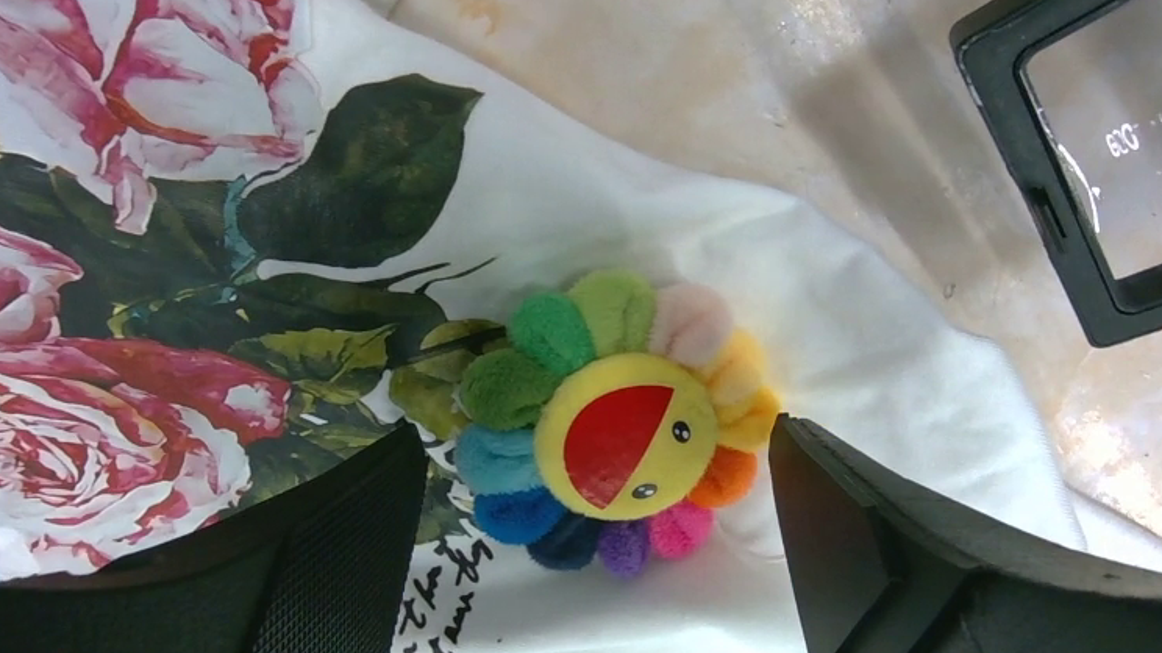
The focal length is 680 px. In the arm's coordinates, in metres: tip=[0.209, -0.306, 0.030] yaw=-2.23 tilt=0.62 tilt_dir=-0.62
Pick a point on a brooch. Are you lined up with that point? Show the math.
Brooch: pixel (616, 427)
Going straight down, the gripper lands at: (606, 436)
Error right in the image ≈ 0.002 m
Error up in the image ≈ 0.004 m
Image right, in the arm's axes = (cos(yaw), sin(yaw)) = (cos(-2.23), sin(-2.23)) = (-0.612, -0.790)
Image up, in the arm's axes = (-sin(yaw), cos(yaw)) = (0.790, -0.612)
Move = error right · image right + error up · image up = 0.002 · (-0.612, -0.790) + 0.004 · (0.790, -0.612) = (0.002, -0.004) m
Target = tip + move = (0.209, -0.306) + (0.002, -0.004) = (0.211, -0.310) m
Distance to move = √(0.002² + (-0.004)²) = 0.004 m
Lined up (within 0.02 m)? 0.004 < 0.02, so yes
